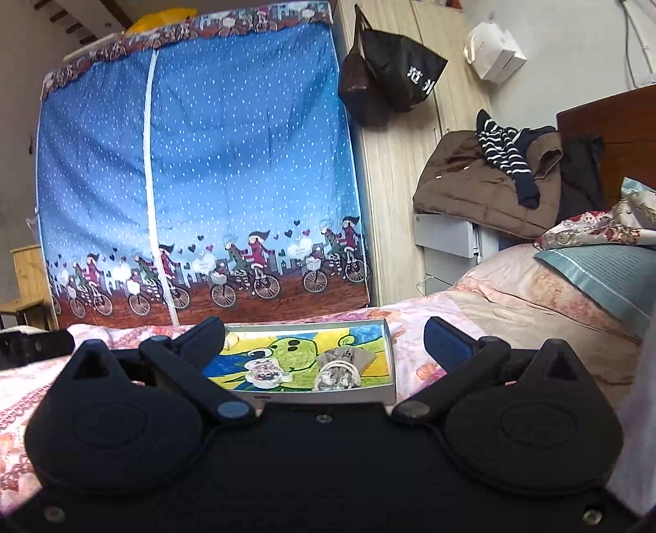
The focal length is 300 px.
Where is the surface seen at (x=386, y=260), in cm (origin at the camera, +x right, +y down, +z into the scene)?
(25.4, 4.3, 124.2)

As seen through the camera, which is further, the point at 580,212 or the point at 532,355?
the point at 580,212

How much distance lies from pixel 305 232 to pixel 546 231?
0.834 metres

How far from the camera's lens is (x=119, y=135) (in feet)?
3.147

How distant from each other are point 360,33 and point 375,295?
110.2cm

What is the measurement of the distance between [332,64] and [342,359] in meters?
1.169

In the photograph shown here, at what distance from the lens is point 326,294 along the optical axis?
3.937 ft

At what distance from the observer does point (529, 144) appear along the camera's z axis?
78.9cm

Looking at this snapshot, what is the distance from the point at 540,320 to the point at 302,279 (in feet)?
2.810

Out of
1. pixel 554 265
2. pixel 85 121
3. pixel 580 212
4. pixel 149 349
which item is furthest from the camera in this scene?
pixel 85 121

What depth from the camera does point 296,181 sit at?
1.132 metres

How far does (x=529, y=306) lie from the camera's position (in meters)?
0.564

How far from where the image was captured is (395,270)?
1248 millimetres

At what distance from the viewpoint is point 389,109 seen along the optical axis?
1.066 m

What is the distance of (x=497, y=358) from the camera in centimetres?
7.4

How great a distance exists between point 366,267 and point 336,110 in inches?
25.76

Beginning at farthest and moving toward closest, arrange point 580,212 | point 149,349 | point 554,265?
1. point 580,212
2. point 554,265
3. point 149,349

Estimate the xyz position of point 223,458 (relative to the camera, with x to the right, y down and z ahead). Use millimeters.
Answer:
(-18, 36, 42)

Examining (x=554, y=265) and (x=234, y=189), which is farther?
(x=234, y=189)

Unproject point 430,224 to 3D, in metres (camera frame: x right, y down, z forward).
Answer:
(0.379, -0.092, 1.046)

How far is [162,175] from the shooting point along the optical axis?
100.9 cm

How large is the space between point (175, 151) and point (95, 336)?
28.71 inches

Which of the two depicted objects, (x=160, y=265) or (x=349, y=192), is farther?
(x=349, y=192)
